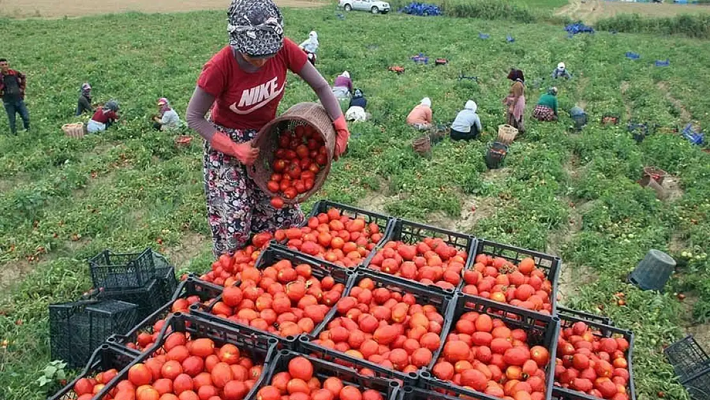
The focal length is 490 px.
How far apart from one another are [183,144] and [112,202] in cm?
246

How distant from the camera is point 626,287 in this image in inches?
243

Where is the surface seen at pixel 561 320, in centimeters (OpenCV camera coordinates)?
(173, 101, 411)

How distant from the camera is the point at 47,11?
28.1 m

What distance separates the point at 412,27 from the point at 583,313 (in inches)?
996

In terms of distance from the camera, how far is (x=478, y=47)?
72.6ft

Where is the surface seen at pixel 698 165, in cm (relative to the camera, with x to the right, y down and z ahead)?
(683, -69, 978)

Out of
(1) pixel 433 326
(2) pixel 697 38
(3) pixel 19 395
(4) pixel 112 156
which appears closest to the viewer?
(1) pixel 433 326

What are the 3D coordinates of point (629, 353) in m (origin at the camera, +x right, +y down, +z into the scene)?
(2.13, 1.19, 3.81)

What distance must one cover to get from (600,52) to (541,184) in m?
18.3

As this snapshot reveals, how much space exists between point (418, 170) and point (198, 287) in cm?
572

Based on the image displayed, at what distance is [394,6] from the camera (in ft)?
125

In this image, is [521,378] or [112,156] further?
[112,156]

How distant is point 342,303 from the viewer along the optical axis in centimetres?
348

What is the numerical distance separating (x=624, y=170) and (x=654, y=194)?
1.17m

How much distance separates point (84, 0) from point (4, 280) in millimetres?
34310

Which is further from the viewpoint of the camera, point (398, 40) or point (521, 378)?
point (398, 40)

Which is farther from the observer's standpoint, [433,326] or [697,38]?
[697,38]

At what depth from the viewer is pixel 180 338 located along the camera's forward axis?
3199mm

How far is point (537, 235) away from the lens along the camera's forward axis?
7004 mm

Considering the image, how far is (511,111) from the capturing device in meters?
11.4

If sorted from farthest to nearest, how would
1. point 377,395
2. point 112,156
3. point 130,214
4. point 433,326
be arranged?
1. point 112,156
2. point 130,214
3. point 433,326
4. point 377,395

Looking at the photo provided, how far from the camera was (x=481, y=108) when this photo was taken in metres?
12.9
